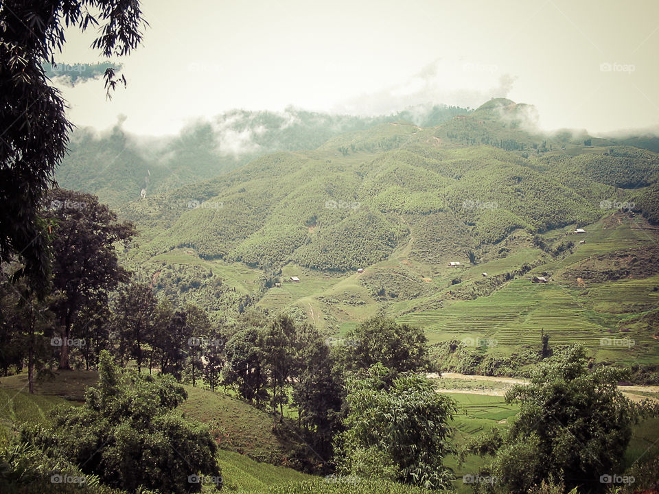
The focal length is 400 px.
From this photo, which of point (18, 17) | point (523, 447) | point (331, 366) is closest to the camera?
point (18, 17)

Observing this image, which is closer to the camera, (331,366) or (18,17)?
(18,17)

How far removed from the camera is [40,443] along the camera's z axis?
13.4m

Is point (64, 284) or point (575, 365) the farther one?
point (64, 284)

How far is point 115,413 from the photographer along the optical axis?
15.7 meters

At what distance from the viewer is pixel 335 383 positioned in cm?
3931

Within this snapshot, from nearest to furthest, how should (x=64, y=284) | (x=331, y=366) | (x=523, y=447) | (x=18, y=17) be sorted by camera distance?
(x=18, y=17) < (x=523, y=447) < (x=64, y=284) < (x=331, y=366)

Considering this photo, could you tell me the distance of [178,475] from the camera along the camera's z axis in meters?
15.2

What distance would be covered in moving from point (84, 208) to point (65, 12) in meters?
26.9

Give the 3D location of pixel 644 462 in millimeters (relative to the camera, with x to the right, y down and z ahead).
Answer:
(12776, 8717, 16219)

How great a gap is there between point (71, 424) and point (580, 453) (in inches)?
810

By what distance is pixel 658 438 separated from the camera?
1894 centimetres

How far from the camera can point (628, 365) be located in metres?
61.6

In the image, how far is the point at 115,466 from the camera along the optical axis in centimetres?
1418

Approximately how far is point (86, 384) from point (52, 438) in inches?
667

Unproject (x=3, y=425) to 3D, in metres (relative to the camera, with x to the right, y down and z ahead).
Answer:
(-11.13, 6.10, 13.65)

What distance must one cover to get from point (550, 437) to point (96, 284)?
31.4 m

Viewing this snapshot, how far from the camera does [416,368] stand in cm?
3488

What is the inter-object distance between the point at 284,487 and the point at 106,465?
649 centimetres

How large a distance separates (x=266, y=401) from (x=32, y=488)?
140ft

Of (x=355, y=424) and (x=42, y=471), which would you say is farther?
(x=355, y=424)

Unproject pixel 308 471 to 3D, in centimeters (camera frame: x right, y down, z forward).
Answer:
(-179, 1914, 3419)

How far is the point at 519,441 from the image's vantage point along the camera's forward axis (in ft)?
64.7
